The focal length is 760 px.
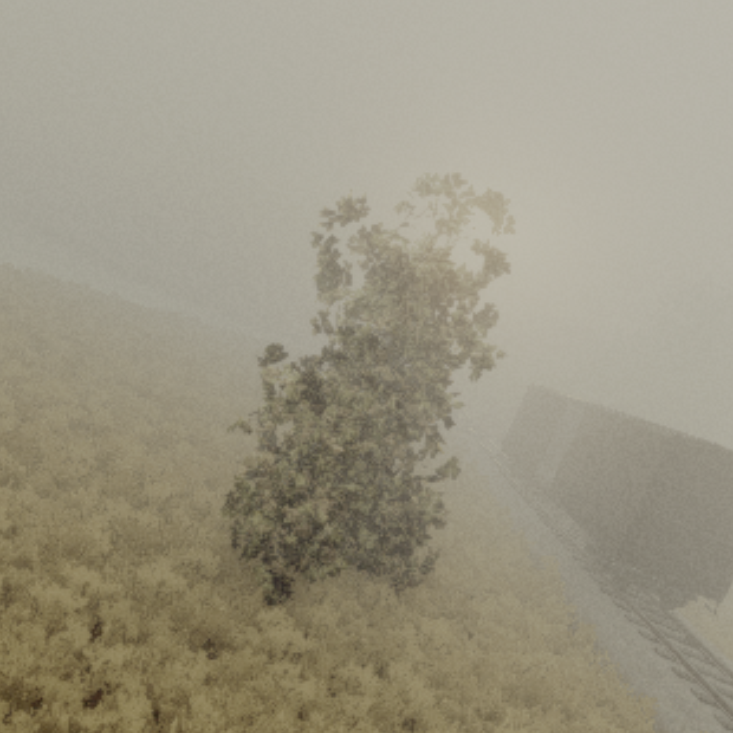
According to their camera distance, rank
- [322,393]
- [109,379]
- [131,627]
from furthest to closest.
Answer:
1. [109,379]
2. [322,393]
3. [131,627]

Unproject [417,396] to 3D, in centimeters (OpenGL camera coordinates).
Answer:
(94, -59, -1319)

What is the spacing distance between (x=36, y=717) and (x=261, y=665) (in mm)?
2735

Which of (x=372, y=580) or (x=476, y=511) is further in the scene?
(x=476, y=511)

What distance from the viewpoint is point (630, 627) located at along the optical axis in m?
17.5

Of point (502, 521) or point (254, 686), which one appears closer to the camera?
point (254, 686)

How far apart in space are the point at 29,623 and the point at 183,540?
4258 mm

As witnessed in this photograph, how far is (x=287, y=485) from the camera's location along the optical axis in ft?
37.5

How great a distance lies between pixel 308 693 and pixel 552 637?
8.01 metres

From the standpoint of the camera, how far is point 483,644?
1370 cm

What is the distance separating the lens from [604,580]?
70.5 ft

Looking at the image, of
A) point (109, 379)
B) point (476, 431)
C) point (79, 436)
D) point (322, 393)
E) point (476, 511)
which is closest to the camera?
point (322, 393)

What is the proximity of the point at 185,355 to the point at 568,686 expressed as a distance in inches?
925

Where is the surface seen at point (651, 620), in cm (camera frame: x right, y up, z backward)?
(771, -690, -1914)

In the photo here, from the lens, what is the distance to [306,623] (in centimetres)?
1158

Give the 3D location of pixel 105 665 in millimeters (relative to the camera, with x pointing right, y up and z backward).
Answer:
(-2758, -3234, -8026)

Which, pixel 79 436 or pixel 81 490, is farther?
pixel 79 436

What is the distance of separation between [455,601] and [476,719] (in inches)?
162

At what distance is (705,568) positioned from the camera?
1942 centimetres

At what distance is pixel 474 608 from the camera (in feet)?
48.8

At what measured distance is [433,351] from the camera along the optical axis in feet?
45.6
